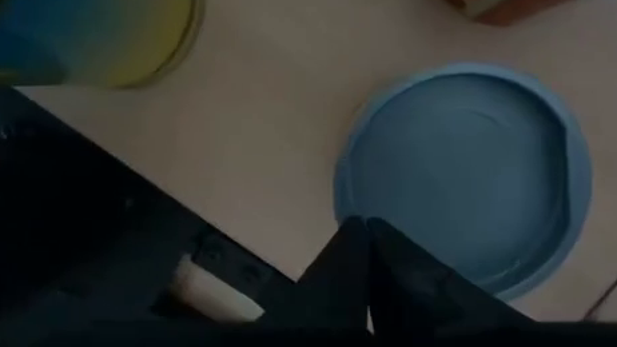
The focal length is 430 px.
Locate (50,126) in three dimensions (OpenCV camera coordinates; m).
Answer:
(-0.106, -0.020, 0.182)

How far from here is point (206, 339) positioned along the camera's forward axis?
1.37 inches

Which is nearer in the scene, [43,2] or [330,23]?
[43,2]

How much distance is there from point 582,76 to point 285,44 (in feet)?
0.36

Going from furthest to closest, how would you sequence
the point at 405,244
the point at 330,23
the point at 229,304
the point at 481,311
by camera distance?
the point at 229,304 > the point at 330,23 > the point at 405,244 > the point at 481,311

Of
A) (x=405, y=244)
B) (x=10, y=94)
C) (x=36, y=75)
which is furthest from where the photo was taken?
(x=10, y=94)

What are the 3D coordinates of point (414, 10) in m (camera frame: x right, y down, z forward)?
(0.039, -0.060, 0.155)

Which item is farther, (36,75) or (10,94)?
(10,94)

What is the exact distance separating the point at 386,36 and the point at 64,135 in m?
0.14

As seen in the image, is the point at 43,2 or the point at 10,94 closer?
the point at 43,2

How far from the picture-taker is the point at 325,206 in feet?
0.56

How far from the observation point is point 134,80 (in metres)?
0.15

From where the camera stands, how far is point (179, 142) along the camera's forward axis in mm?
171

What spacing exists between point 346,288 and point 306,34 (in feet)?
0.38

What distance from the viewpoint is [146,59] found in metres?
0.14

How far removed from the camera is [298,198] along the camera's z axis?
170mm

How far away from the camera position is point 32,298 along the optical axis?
169 mm

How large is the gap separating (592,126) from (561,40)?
0.112 feet

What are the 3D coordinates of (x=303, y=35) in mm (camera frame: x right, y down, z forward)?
(-2, -51, 159)

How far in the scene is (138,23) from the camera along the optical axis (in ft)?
0.41

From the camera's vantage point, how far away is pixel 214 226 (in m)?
0.18

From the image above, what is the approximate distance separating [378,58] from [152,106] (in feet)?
0.29

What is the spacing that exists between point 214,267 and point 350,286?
139 mm
